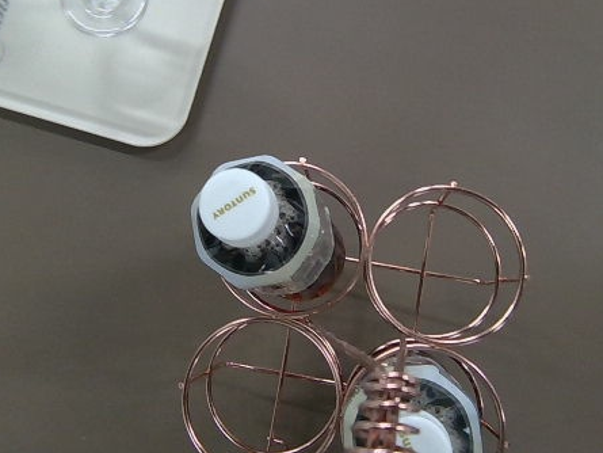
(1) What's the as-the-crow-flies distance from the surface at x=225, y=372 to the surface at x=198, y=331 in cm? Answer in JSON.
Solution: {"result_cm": 3.8}
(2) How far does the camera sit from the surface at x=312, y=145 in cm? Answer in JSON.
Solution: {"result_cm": 51.5}
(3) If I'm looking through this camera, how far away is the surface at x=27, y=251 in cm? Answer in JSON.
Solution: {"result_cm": 49.5}
